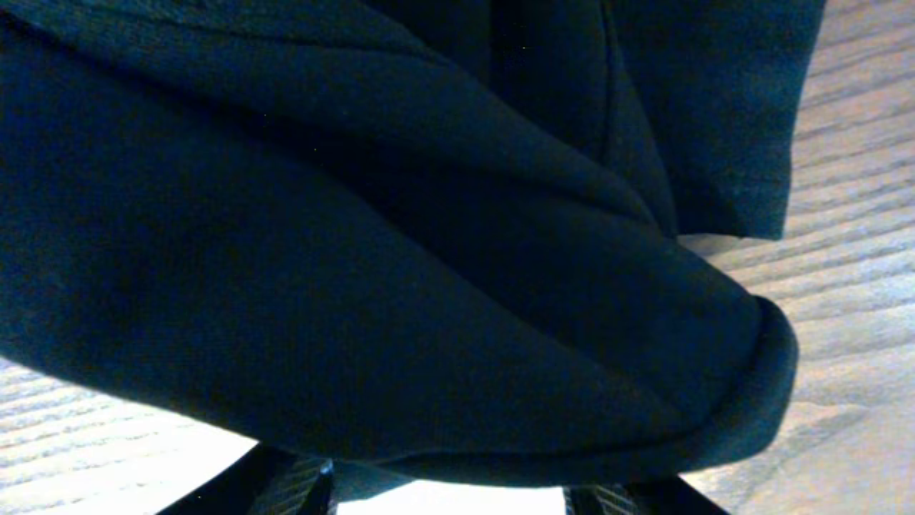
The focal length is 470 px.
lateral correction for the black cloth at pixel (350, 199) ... left
